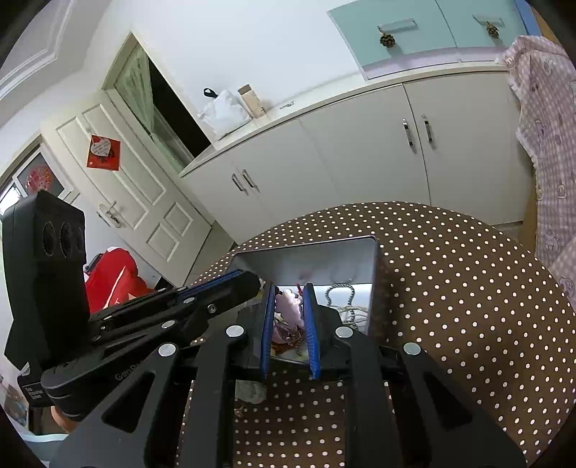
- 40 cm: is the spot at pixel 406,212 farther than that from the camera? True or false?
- false
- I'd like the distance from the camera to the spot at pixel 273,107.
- Depth: 108.4 cm.
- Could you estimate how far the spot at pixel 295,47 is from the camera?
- The camera is 81.0 cm from the spot at pixel 295,47.
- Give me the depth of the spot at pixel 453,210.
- Looks like 70.9 cm.
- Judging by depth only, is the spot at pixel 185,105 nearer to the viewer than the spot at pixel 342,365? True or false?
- false
